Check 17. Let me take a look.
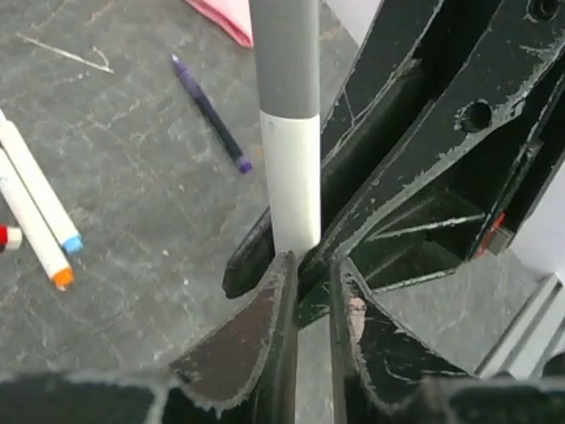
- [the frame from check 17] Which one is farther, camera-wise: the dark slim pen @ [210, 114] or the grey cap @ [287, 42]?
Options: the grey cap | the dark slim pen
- the dark slim pen
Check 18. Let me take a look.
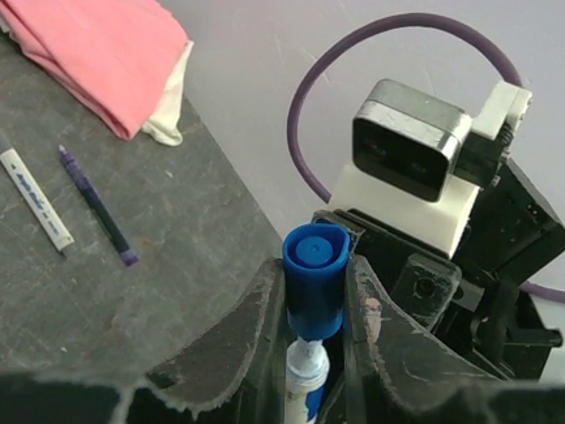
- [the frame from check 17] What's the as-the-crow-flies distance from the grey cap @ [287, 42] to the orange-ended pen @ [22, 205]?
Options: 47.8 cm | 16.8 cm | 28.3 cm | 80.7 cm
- 28.3 cm
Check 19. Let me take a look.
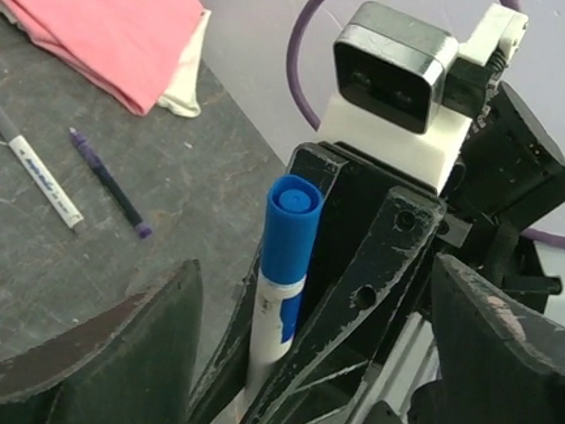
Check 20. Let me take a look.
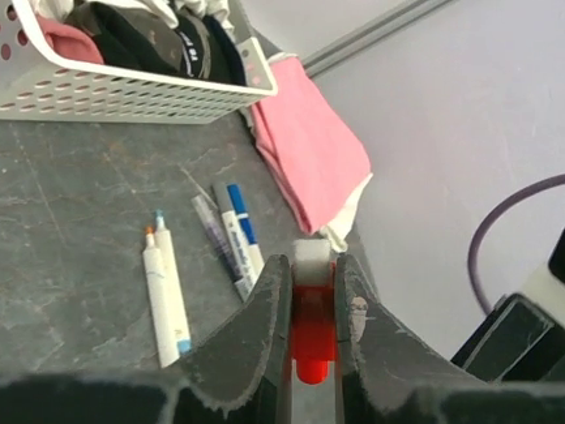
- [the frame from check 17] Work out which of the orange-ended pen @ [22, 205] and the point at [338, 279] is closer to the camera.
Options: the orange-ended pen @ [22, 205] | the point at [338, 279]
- the point at [338, 279]
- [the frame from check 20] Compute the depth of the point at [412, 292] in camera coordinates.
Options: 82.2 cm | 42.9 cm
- 82.2 cm
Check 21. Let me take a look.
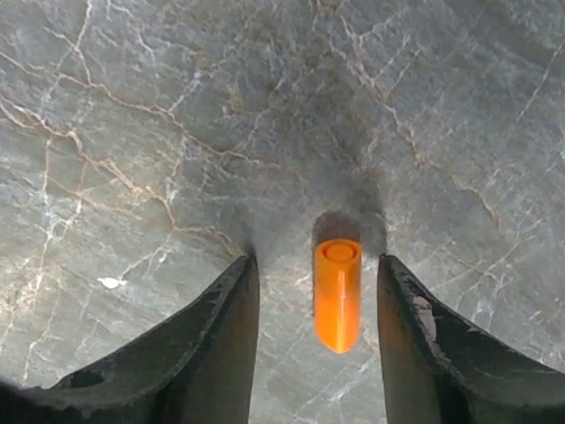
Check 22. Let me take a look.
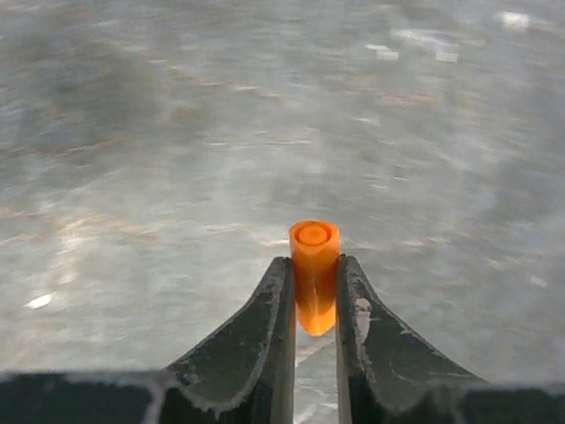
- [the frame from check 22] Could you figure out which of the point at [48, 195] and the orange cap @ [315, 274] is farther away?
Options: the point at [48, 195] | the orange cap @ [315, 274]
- the point at [48, 195]
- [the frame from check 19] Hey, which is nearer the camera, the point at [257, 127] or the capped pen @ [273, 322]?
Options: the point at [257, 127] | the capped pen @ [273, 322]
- the capped pen @ [273, 322]
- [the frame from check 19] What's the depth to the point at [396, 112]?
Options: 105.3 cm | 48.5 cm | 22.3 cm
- 22.3 cm
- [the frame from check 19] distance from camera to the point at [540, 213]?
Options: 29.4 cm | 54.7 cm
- 29.4 cm
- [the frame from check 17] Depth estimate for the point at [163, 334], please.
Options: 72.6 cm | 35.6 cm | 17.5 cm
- 35.6 cm
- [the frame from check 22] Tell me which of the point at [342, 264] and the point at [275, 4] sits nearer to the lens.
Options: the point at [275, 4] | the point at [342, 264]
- the point at [342, 264]
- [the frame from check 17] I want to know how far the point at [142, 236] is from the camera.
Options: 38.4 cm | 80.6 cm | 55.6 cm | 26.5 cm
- 38.4 cm
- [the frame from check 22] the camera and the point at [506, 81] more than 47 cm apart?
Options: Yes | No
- No
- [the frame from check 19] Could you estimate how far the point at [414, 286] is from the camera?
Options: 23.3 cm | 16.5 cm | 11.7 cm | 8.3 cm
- 23.3 cm
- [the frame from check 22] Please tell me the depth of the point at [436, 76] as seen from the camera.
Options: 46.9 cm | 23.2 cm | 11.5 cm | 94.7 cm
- 23.2 cm
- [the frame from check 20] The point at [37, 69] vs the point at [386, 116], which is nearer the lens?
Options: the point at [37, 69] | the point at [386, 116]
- the point at [37, 69]
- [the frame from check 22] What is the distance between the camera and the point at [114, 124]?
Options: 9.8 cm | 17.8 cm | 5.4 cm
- 17.8 cm
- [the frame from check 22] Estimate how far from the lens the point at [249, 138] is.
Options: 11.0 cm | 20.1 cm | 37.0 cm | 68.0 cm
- 20.1 cm
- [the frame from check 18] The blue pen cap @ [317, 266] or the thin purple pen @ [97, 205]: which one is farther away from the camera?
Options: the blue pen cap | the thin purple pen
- the thin purple pen
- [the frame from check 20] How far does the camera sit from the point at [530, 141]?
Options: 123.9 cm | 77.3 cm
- 77.3 cm
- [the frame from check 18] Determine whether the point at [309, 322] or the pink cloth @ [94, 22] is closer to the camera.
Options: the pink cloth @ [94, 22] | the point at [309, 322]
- the point at [309, 322]
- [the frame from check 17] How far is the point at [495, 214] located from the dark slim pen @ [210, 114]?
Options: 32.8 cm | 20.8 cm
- 32.8 cm
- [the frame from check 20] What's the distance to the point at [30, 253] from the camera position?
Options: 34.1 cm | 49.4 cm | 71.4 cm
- 34.1 cm
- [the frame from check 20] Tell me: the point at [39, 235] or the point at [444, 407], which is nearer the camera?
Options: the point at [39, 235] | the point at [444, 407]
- the point at [444, 407]
